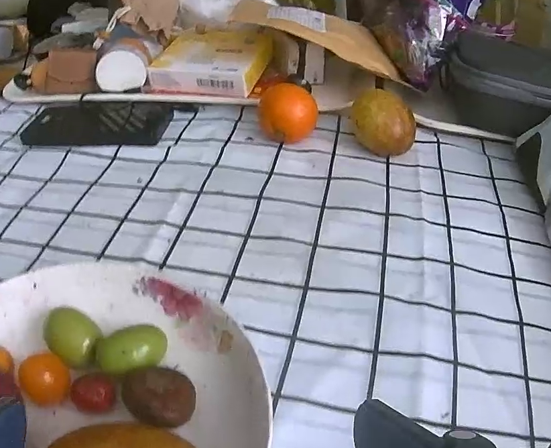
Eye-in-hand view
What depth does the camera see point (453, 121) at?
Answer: 45.7 cm
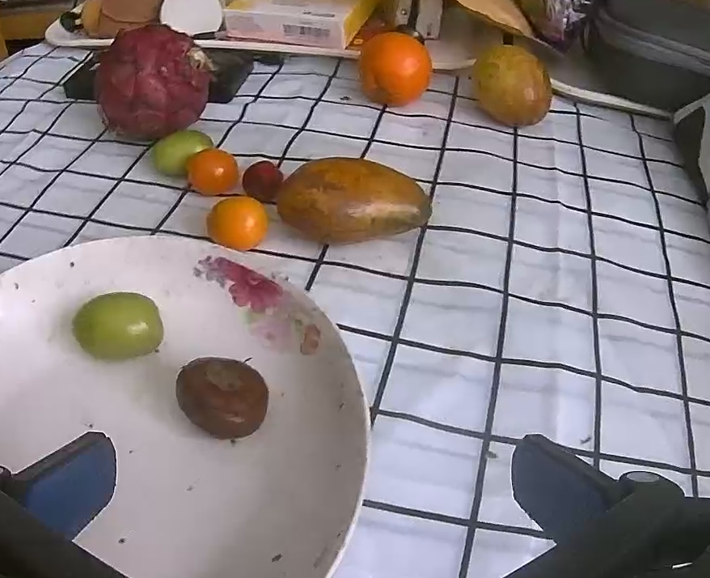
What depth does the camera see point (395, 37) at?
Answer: 39.5 cm
